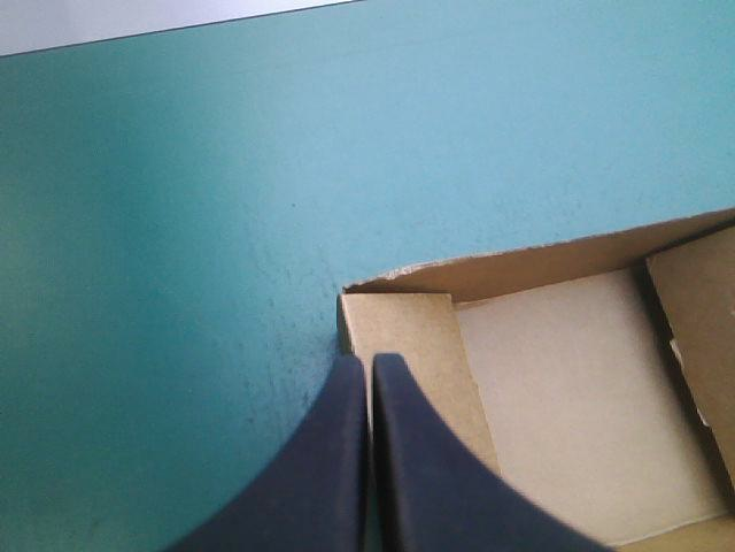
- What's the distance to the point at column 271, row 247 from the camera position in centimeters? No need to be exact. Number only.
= 38
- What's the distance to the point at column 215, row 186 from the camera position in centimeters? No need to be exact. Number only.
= 39
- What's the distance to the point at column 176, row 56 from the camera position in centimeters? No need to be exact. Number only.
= 43
